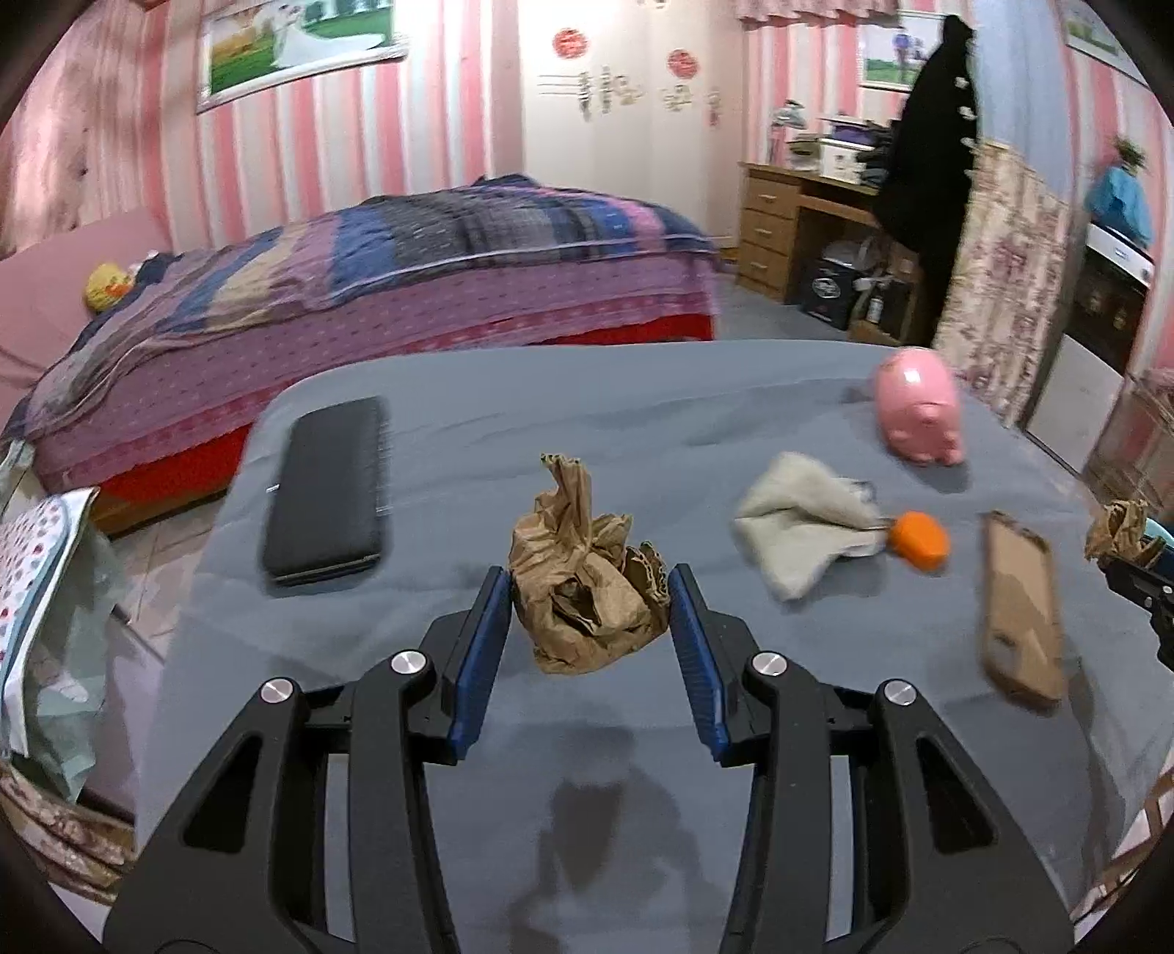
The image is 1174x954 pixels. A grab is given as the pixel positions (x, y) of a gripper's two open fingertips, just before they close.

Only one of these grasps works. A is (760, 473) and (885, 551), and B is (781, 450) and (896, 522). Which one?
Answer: A

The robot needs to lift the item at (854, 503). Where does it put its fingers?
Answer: [[751, 482], [880, 558]]

